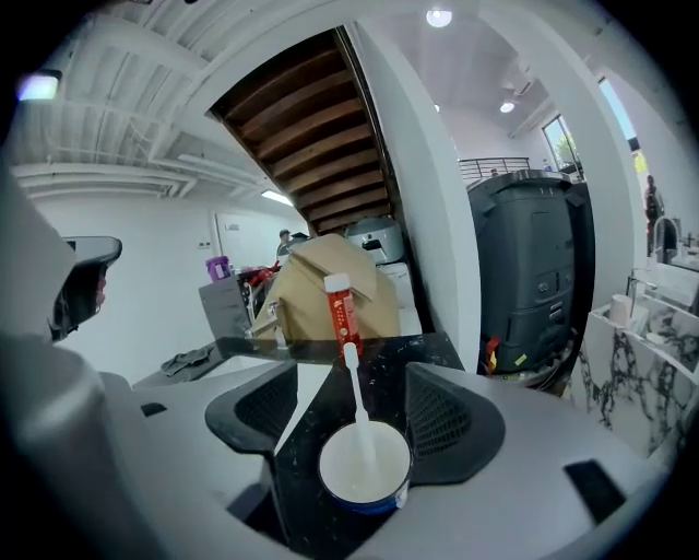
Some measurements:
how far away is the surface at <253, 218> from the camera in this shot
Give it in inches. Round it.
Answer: 109
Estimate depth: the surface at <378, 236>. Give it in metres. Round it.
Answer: 1.32
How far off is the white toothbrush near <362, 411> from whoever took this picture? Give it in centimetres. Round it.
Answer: 13
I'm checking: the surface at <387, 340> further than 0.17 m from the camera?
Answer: yes
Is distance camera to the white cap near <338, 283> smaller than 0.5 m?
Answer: yes
